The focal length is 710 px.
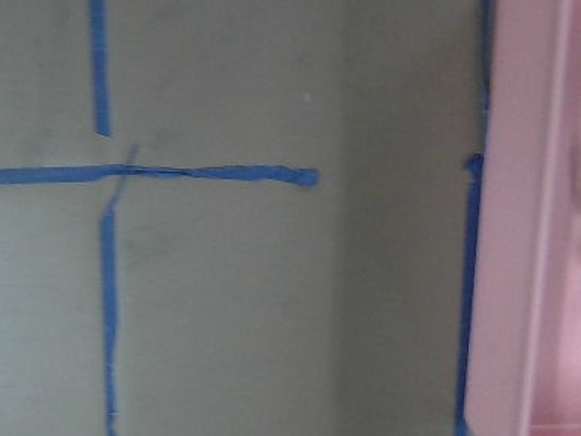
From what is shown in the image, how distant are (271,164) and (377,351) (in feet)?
0.476

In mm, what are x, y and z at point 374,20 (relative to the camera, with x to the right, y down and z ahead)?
(51, -121, 442)

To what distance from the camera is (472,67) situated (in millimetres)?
455

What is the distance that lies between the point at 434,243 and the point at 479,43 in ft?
0.422

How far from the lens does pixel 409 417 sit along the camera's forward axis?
19.31 inches

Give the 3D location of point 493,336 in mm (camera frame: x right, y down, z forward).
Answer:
(123, 72, 443)

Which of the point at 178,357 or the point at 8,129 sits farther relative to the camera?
the point at 178,357

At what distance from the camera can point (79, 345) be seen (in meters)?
0.453

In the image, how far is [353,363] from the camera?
479 millimetres

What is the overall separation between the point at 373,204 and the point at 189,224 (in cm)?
11.9

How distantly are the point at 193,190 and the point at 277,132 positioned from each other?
64 millimetres

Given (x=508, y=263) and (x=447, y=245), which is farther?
(x=447, y=245)

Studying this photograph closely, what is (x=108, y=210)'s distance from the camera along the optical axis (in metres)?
0.441

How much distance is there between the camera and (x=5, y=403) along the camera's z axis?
0.453m

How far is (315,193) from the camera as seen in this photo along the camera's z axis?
45.6cm

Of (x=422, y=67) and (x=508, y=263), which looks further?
(x=422, y=67)

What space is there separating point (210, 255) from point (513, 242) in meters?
0.182

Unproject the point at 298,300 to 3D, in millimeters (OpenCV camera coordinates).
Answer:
(5, 54, 467)

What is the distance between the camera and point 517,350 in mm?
403

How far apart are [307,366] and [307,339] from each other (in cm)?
1.9

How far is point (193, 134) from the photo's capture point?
0.440 m
